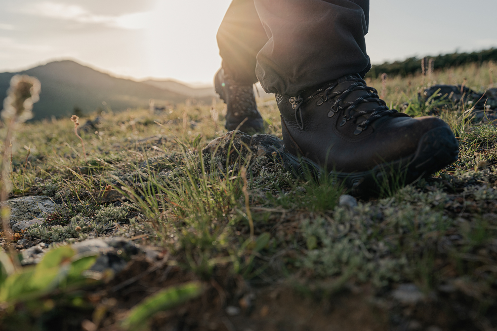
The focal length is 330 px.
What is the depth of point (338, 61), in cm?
52.1
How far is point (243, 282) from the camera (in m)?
0.337
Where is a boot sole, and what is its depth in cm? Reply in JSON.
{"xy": [388, 172], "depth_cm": 45.2}
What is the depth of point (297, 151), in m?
0.575
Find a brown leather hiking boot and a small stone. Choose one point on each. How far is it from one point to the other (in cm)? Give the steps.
Brown leather hiking boot: at (360, 137), depth ≈ 47.7 cm
Small stone: at (242, 144), depth ≈ 66.8 cm
Difference in the image plane ≈ 17.6 cm
Depth difference = 66.8 - 47.7 = 19.1 cm
Total distance = √(difference in the image plane² + depth difference²) = √(17.6² + 19.1²) = 26.0 cm
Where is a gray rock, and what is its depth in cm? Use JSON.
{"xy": [99, 246], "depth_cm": 36.8}
